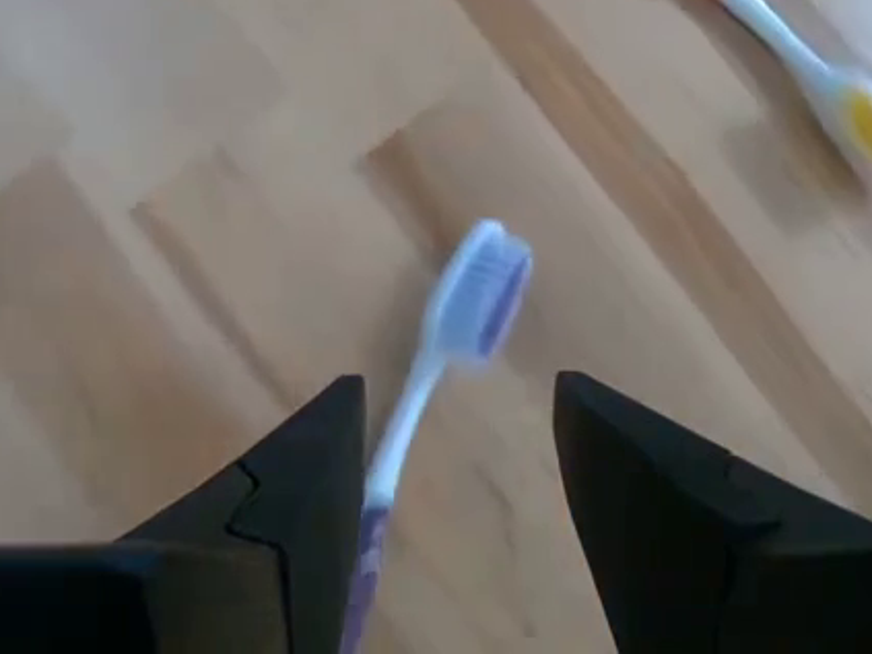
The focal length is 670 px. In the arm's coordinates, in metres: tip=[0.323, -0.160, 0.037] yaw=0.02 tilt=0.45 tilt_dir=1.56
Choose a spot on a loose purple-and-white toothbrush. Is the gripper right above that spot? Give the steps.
Loose purple-and-white toothbrush: at (466, 304)
Spot straight below the gripper: (452, 381)
Gap right in the picture ≈ 0.003 m
Gap up in the picture ≈ 0.017 m
Picture right, in the arm's axes = (cos(yaw), sin(yaw)) = (cos(0.02), sin(0.02)) = (1.000, 0.020)
Picture up, in the arm's axes = (-sin(yaw), cos(yaw)) = (-0.020, 1.000)
Move = gap right × picture right + gap up × picture up = 0.003 × (1.000, 0.020) + 0.017 × (-0.020, 1.000) = (0.003, 0.017) m
New position = tip + move = (0.323, -0.160) + (0.003, 0.017) = (0.326, -0.143) m
Distance to move = √(0.003² + 0.017²) = 0.017 m
Lined up (within 0.02 m)? 0.017 < 0.02, so yes
